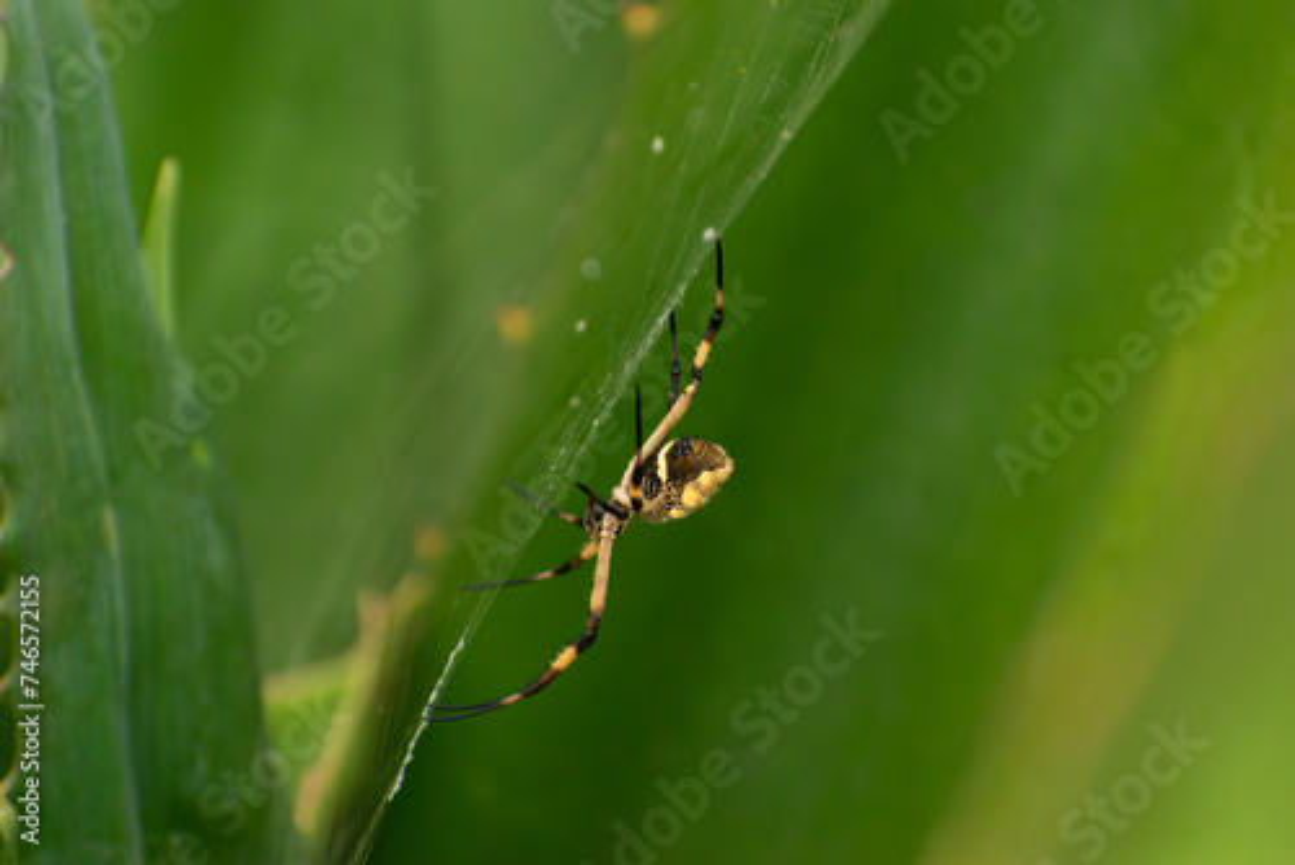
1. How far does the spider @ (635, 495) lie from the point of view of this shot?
Approx. 19.2 cm.
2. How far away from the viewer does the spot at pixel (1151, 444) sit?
Approx. 16.4 cm.
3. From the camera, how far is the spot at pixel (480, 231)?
Approx. 18.0 cm.
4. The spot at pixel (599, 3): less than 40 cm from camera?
Yes.
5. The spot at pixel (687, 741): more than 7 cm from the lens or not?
Yes.
